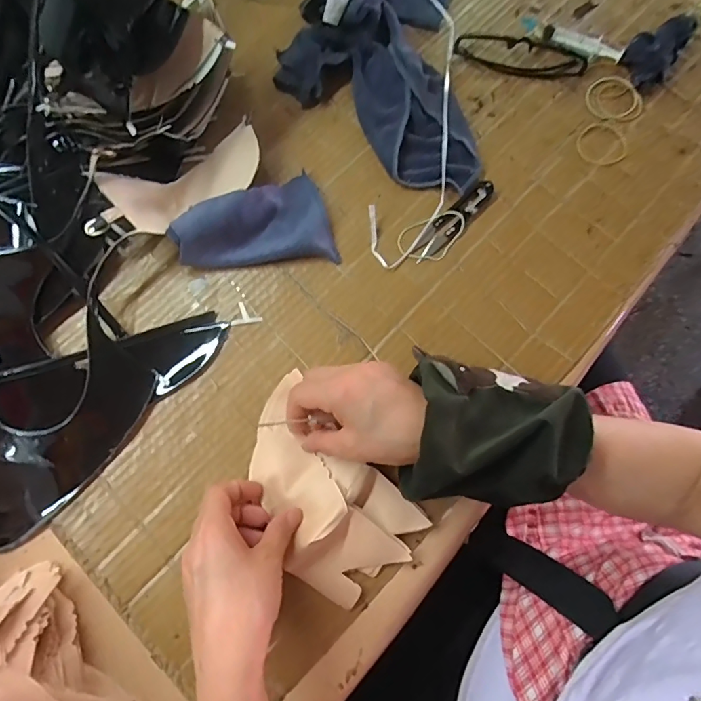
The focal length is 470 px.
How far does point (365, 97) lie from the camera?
470mm

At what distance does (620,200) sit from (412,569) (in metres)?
0.388

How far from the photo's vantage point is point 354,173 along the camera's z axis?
0.470 meters

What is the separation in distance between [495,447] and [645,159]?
0.361 meters

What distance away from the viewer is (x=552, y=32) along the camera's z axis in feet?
1.634

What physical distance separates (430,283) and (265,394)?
0.602ft

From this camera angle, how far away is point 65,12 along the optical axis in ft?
1.082

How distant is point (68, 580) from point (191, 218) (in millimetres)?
315

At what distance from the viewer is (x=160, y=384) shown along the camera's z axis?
40.8cm

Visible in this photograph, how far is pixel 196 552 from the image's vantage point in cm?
31.1

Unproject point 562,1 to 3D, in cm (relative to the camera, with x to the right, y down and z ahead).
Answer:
(23.3, -38.5, 52.1)

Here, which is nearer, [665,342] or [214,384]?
[214,384]

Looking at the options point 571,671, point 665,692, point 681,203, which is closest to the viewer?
point 665,692

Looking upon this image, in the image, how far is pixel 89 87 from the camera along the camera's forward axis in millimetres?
365

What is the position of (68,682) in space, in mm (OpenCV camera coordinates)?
(-200, 235, 330)

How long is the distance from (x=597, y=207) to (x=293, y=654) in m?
0.476

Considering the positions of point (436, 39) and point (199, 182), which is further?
point (436, 39)

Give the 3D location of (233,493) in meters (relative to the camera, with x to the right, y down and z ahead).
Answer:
(-0.091, 0.111, 0.365)

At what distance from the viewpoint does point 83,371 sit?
40.5cm

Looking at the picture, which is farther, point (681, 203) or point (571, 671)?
point (681, 203)

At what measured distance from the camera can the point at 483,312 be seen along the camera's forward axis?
43.4cm

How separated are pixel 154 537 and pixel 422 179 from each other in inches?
15.81

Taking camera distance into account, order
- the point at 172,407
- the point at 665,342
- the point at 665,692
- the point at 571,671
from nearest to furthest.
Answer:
the point at 665,692
the point at 571,671
the point at 172,407
the point at 665,342
